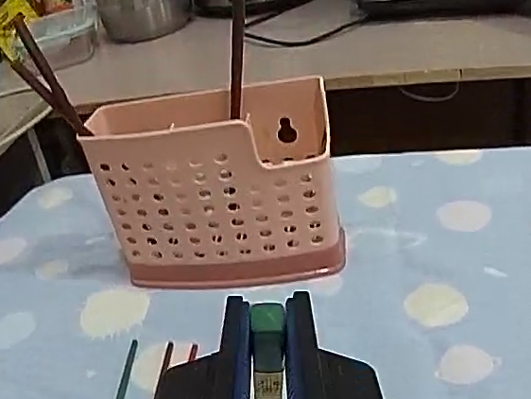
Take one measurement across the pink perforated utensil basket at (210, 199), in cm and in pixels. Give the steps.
Real size: about 18.1 cm
Edge pixels: (105, 205), (332, 174)
Size in the image = sqrt((332 - 105)^2 + (205 - 174)^2) = 229 px
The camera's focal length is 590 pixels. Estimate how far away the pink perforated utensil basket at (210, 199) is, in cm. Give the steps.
Depth = focal length * real size / size in the image = 590 * 18.1 / 229 = 46.6 cm
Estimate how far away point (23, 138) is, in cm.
81.3
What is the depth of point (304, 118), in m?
0.46
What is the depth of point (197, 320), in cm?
44.2
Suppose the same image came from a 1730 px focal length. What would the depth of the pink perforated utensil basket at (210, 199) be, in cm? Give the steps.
Depth = focal length * real size / size in the image = 1730 * 18.1 / 229 = 136.7 cm
